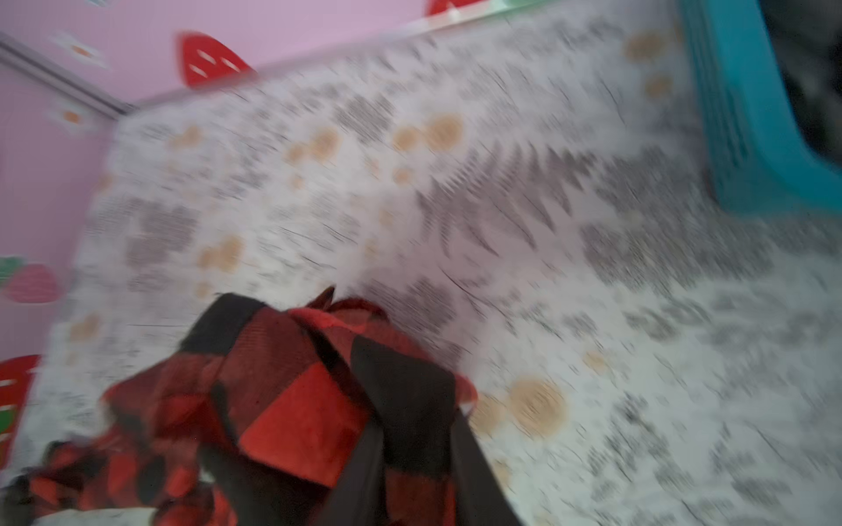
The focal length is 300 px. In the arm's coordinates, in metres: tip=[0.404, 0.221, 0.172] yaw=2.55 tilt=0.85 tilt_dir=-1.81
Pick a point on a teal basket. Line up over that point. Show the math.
Teal basket: pixel (761, 143)
Where the gripper would land: (413, 425)
Gap right in the image ≈ 0.136 m
Gap up in the image ≈ 0.097 m
Image right, in the arm's axes = (cos(yaw), sin(yaw)) = (cos(2.55), sin(2.55)) = (-0.830, 0.558)
Image up, in the arm's axes = (-sin(yaw), cos(yaw)) = (-0.558, -0.830)
Move = gap right × image right + gap up × image up = 0.136 × (-0.830, 0.558) + 0.097 × (-0.558, -0.830) = (-0.167, -0.005) m
Target = tip + move = (0.404, 0.221) + (-0.167, -0.005) = (0.237, 0.216) m
Length of the move = √((-0.167)² + (-0.005)²) = 0.167 m
Lined up before moving (within 0.02 m)? 0.167 ≥ 0.02, so no
